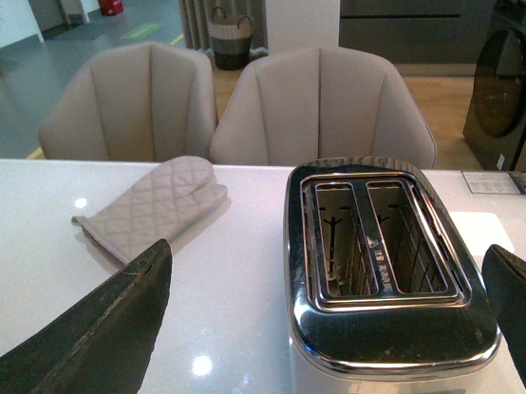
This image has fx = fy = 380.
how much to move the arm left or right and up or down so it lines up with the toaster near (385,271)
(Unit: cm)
6.2 right and 14.6 down
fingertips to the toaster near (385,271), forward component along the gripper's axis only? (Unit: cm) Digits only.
14.0
